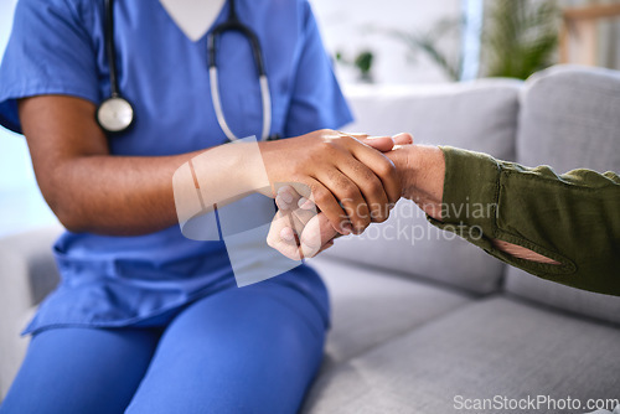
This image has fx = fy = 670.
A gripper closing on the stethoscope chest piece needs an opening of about 4.5cm.
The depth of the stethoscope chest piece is 81.8cm.
